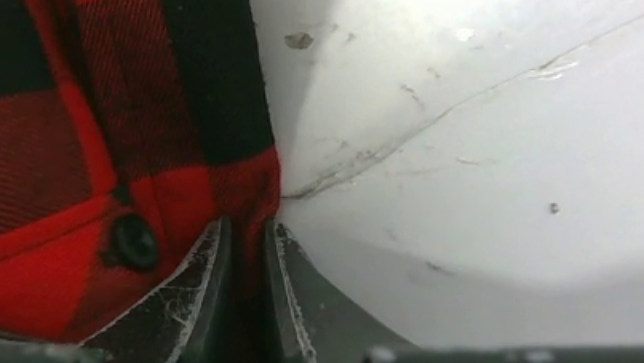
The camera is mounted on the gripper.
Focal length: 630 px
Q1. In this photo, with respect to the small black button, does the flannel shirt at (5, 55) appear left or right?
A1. left

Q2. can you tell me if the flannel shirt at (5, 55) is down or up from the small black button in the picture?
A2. up

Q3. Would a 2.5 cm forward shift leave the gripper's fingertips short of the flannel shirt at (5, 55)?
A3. no

